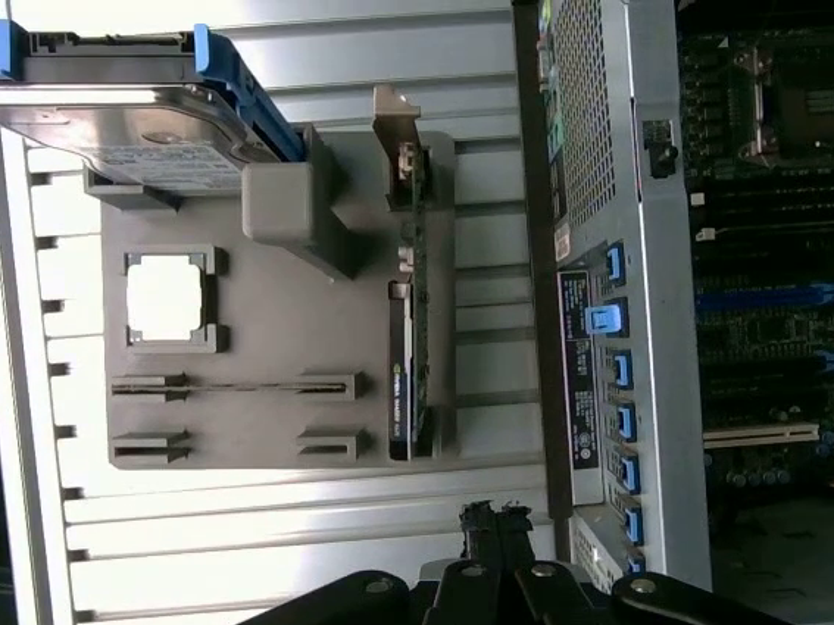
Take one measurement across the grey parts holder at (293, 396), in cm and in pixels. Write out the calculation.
True size ≈ 21.6 cm
Opposite edges: (105, 302), (454, 299)
Apparent size = √((454 − 105)² + (302 − 299)²) = 349 px
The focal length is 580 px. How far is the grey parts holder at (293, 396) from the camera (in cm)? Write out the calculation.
Depth = focal length × true size ÷ apparent size = 580 × 21.6 ÷ 349 = 35.9 cm
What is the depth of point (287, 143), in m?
0.295
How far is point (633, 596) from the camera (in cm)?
10.0
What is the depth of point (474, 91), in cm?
36.1
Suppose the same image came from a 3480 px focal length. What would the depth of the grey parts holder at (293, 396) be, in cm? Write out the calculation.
Depth = focal length × true size ÷ apparent size = 3480 × 21.6 ÷ 349 = 215.4 cm
